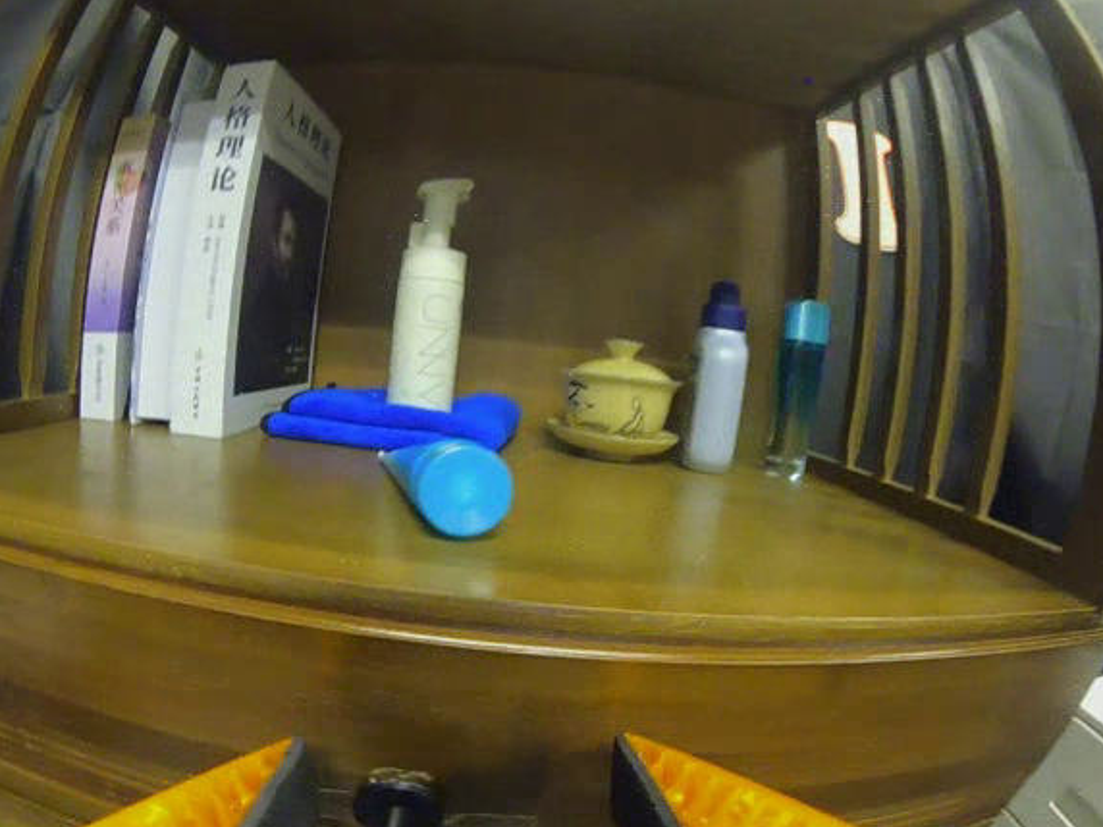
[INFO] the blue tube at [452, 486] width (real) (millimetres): 35
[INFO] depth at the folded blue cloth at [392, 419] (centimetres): 35.4
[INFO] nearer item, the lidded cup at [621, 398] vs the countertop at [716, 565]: countertop
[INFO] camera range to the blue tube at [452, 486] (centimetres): 20.3
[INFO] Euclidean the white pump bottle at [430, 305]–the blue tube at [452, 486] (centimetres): 21.7
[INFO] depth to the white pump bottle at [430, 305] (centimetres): 37.8
